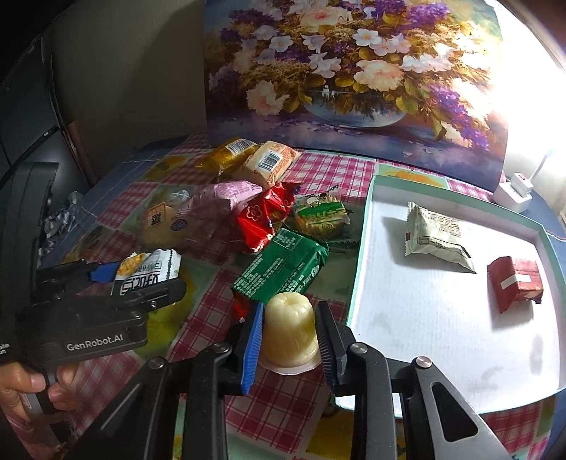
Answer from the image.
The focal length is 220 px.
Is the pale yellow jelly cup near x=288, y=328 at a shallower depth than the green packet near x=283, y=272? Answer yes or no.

Yes.

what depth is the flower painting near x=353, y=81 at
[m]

0.258

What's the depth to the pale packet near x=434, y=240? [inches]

6.6

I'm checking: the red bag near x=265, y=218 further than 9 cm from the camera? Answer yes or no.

Yes.

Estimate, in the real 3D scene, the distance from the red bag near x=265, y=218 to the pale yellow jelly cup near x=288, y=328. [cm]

9.8

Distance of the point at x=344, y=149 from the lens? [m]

0.334

